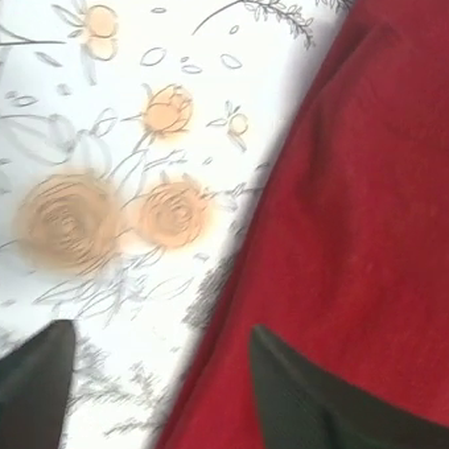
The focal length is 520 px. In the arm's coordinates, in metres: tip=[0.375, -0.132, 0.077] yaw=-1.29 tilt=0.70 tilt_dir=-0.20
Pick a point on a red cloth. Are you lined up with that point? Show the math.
Red cloth: at (417, 254)
Going straight down, the gripper lands at: (104, 280)
Gap right in the image ~ 0.147 m
Gap up in the image ~ 0.001 m
Image right, in the arm's axes = (cos(yaw), sin(yaw)) = (cos(-1.29), sin(-1.29)) = (0.277, -0.961)
Image up, in the arm's axes = (-sin(yaw), cos(yaw)) = (0.961, 0.277)
Move = gap right * image right + gap up * image up = 0.147 * (0.277, -0.961) + 0.001 * (0.961, 0.277) = (0.042, -0.141) m
New position = tip + move = (0.375, -0.132) + (0.042, -0.141) = (0.417, -0.273) m
Length of the move = sqrt(0.042**2 + (-0.141)**2) = 0.147 m
Lined up (within 0.02 m)? 0.147 >= 0.02, so no
